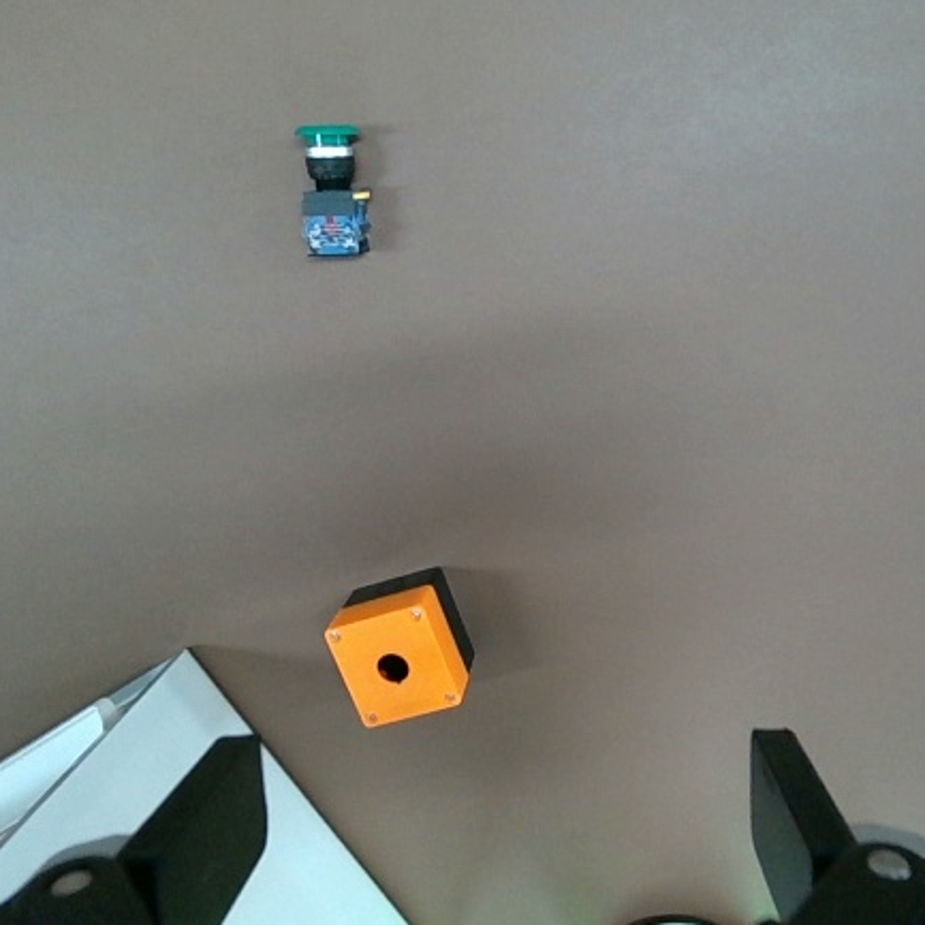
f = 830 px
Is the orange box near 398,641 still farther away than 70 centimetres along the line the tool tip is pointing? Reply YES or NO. NO
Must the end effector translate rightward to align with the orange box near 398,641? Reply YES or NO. NO
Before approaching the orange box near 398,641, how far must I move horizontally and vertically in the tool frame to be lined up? left by 9.4 centimetres / down by 11.5 centimetres
